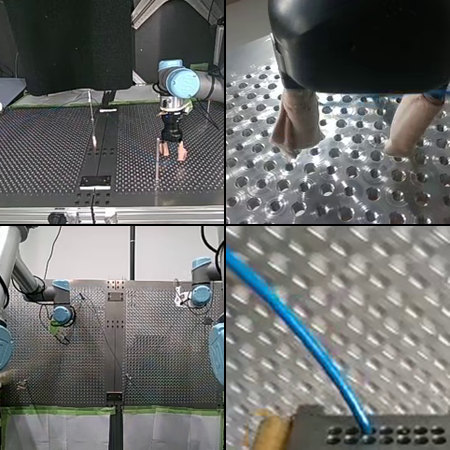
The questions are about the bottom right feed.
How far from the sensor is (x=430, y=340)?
12.48 inches

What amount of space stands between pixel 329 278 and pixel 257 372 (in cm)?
8.1

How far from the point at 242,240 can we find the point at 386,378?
0.392 feet

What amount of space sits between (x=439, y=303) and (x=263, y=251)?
9.4 cm

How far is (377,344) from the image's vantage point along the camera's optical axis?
319mm

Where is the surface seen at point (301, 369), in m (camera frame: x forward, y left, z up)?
(0.333, 0.021, -0.018)

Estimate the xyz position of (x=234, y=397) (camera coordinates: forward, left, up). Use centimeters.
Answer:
(34.9, 6.2, -3.6)

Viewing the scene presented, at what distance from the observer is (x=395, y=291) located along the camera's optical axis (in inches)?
11.62

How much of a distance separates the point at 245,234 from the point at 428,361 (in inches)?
4.96

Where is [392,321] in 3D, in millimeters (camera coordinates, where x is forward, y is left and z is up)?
(309, -29, 9)

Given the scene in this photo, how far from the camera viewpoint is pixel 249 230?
27.2cm

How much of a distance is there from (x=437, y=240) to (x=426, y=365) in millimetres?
84

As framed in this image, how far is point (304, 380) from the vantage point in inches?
13.36

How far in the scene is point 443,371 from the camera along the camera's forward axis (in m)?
0.333

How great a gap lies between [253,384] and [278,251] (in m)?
0.095

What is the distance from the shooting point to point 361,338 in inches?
12.46

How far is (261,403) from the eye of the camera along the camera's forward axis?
353 mm

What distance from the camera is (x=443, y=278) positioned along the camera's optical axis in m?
0.288
